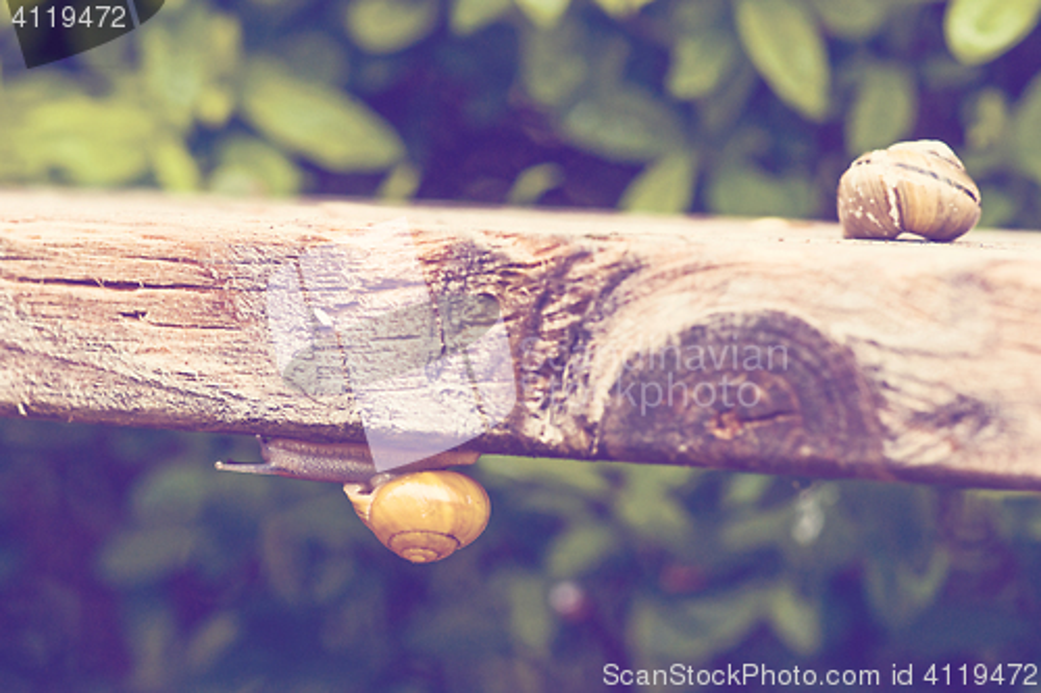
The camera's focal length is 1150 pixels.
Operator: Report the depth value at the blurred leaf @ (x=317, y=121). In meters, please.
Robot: 0.334 m
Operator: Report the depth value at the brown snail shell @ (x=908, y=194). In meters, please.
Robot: 0.182 m
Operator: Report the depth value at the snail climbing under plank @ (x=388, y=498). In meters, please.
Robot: 0.171 m
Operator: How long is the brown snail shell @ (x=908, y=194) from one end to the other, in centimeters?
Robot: 2.2 cm
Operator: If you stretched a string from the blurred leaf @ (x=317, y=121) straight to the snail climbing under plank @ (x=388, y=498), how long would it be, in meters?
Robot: 0.190 m
